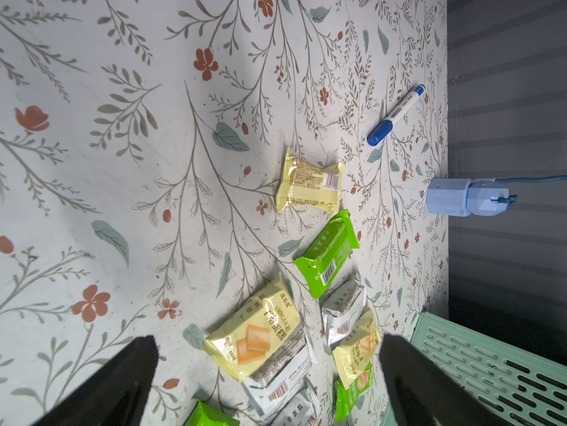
Quick one: in the image, is the bright green cookie packet at pixel 202,409 right of the white packet at pixel 340,315 or left of it?
1) right 2) left
Answer: 2)
Camera directions only: what left/right, up/down and forward/back move takes the pale yellow pillow-shaped foil packet at pixel 257,329 to the bright green cookie packet at pixel 202,409?
1) left by 41 millimeters; down by 50 millimeters; back by 16 millimeters 2) left by 41 millimeters; up by 50 millimeters; back by 16 millimeters 3) right by 41 millimeters; down by 50 millimeters; back by 16 millimeters 4) right by 41 millimeters; up by 50 millimeters; back by 16 millimeters
Answer: 1)
When the white packet at pixel 340,315 is moved to the bright green cookie packet at pixel 202,409, is the motion up or down in the image?
1) down 2) up
Answer: 1)
Does a forward move of 70 millimeters take the gripper's fingertips past the white packet at pixel 340,315?
1) Yes 2) No
Answer: 2)
